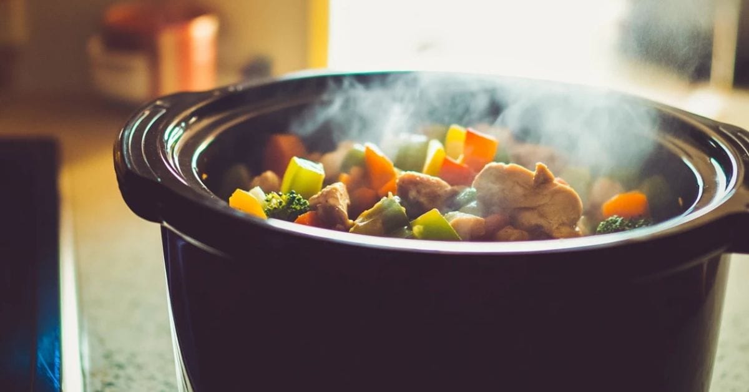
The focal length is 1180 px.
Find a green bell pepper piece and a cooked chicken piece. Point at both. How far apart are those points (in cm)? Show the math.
Green bell pepper piece: at (382, 219), depth ≈ 54.6 cm
Cooked chicken piece: at (529, 198), depth ≈ 54.6 cm
Offset across the image ≈ 6.8 cm
Depth offset = 54.6 − 54.6 = 0.0 cm
Distance = √(offset across the image² + depth offset²) = √(6.8² + 0.0²) = 6.8 cm
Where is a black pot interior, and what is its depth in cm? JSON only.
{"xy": [501, 105], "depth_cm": 67.4}
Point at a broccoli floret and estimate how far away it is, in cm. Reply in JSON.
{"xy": [621, 224], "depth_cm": 57.9}
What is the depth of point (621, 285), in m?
0.448
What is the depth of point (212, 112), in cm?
60.2
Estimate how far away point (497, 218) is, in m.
0.554
